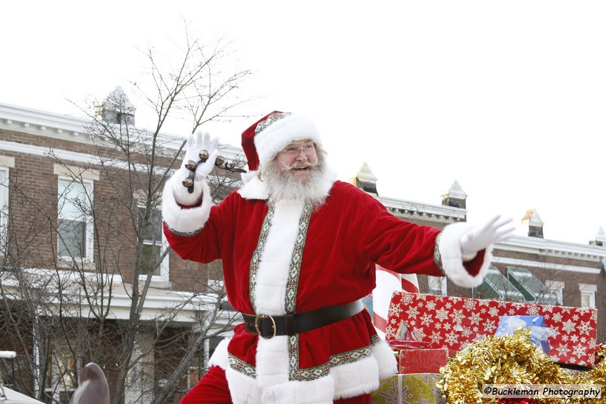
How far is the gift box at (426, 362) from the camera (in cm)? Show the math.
Opposite edges: (397, 356), (449, 355)
Real size ≈ 31.2 cm
Size in pixels = √((449 - 397)² + (356 - 355)²) = 52 px
Focal length ≈ 700 px
Distance from the camera = focal length · real size / size in pixels = 700 · 31.2 / 52 = 420.0 cm
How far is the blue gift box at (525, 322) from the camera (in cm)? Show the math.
Opposite edges: (496, 328), (549, 348)
Real size ≈ 32.7 cm
Size in pixels = √((549 - 496)² + (348 - 328)²) = 57 px
Distance from the camera = focal length · real size / size in pixels = 700 · 32.7 / 57 = 401.6 cm
